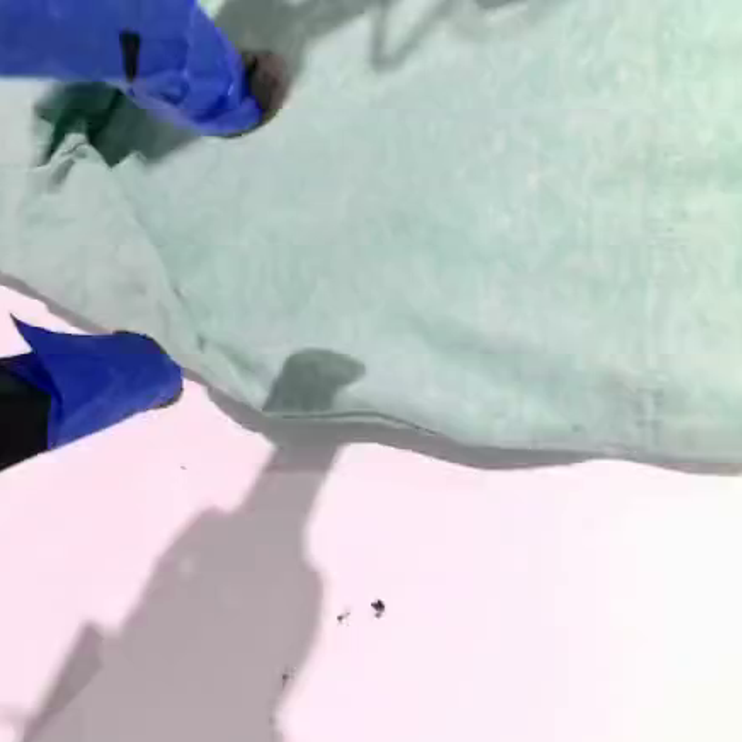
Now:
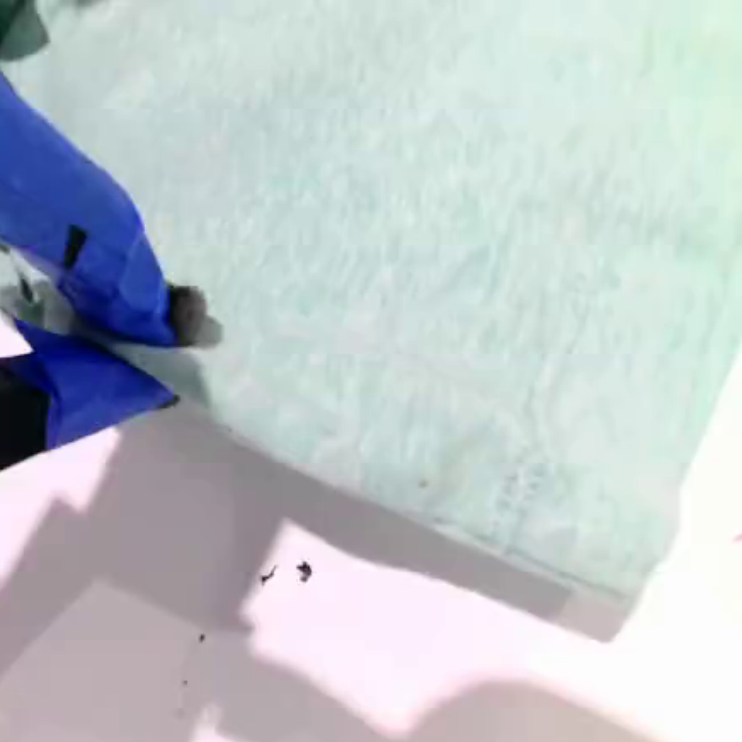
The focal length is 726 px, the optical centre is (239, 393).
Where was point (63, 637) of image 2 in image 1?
[151, 674]
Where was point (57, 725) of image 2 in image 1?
out of view
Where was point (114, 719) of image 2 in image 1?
out of view
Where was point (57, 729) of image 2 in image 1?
out of view
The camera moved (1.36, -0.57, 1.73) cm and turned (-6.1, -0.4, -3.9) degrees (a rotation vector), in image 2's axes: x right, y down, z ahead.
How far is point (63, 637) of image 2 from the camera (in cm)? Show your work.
Match in image 1: (151, 674)
Lens distortion: too large to triangulate
Depth by eye ≈ 14.8 cm
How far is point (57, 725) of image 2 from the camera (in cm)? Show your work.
Match in image 1: out of view, so can't triangulate
Depth by eye ≈ 14.4 cm
